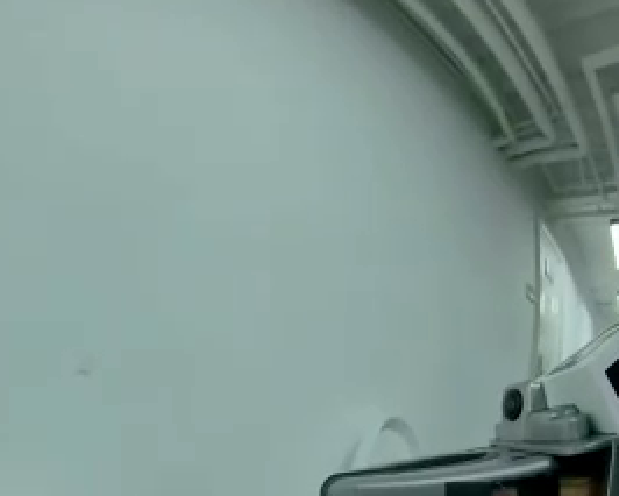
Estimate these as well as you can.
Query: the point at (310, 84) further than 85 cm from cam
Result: Yep.
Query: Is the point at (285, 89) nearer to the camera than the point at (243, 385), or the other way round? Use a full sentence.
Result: Of the point at (243, 385) and the point at (285, 89), the lower depth value goes to the point at (243, 385).
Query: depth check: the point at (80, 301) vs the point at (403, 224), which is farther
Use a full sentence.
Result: Between the point at (80, 301) and the point at (403, 224), the more distant from the lens is the point at (403, 224).
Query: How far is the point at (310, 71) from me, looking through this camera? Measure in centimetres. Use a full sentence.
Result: The distance between the camera and the point at (310, 71) comes out to 113.2 cm.
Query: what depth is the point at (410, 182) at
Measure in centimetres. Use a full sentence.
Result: The distance between the camera and the point at (410, 182) comes out to 140.8 cm.
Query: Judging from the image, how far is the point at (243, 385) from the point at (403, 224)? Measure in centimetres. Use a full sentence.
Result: The point at (403, 224) lies at a distance from the point at (243, 385) of about 82.6 cm.
